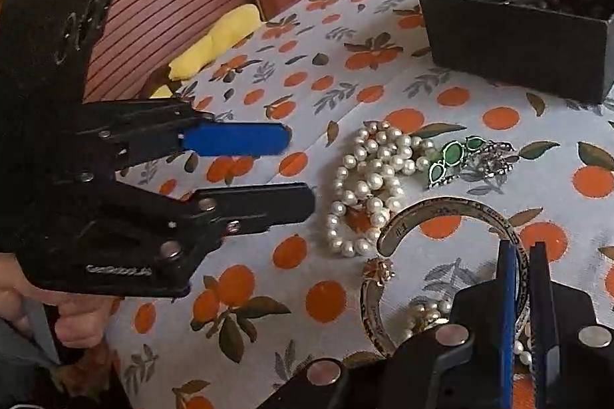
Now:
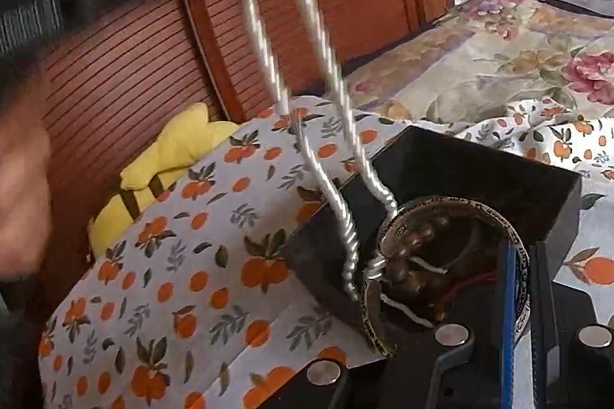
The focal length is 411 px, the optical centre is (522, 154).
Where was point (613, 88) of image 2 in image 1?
out of view
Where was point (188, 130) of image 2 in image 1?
[242, 22]
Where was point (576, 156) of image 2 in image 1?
hidden
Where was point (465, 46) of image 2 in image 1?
out of view
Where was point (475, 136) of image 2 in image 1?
hidden
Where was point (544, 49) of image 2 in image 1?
out of view
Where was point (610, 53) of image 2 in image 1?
out of view
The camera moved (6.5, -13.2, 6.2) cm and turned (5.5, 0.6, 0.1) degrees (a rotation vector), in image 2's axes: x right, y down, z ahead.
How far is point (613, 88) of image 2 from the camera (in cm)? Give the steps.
Match in image 1: out of view, so can't triangulate
Depth by eye: about 95.9 cm
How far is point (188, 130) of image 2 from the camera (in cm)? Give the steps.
Match in image 1: (242, 22)
Lens distortion: too large to triangulate
Depth by eye: about 51.6 cm
